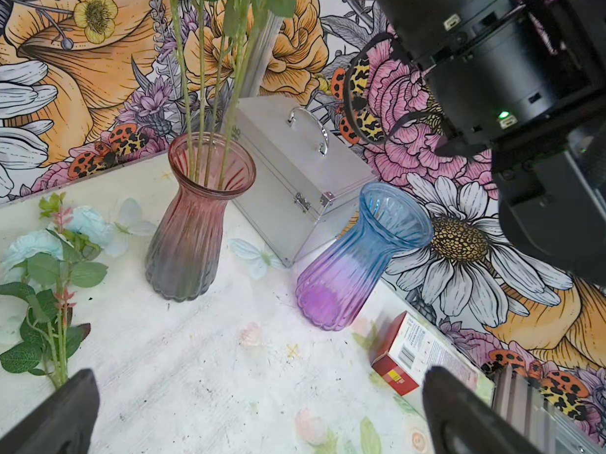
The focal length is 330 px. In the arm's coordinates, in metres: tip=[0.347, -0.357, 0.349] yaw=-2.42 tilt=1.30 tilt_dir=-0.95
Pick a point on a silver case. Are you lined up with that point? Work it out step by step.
Silver case: at (293, 171)
Where the gripper would land if lowered straight down: below the image
Gap right in the image ≈ 0.120 m
Gap up in the image ≈ 0.380 m
Image right, in the arm's axes = (cos(yaw), sin(yaw)) = (cos(-2.42), sin(-2.42)) = (-0.751, -0.661)
Image up, in the arm's axes = (-sin(yaw), cos(yaw)) = (0.661, -0.751)
Move = gap right * image right + gap up * image up = 0.120 * (-0.751, -0.661) + 0.380 * (0.661, -0.751) = (0.161, -0.365) m
Goal = tip + move = (0.347, -0.357) + (0.161, -0.365) = (0.508, -0.722) m
Distance to move = sqrt(0.161^2 + (-0.365)^2) = 0.399 m
Lined up (within 0.02 m)? 0.399 >= 0.02, so no
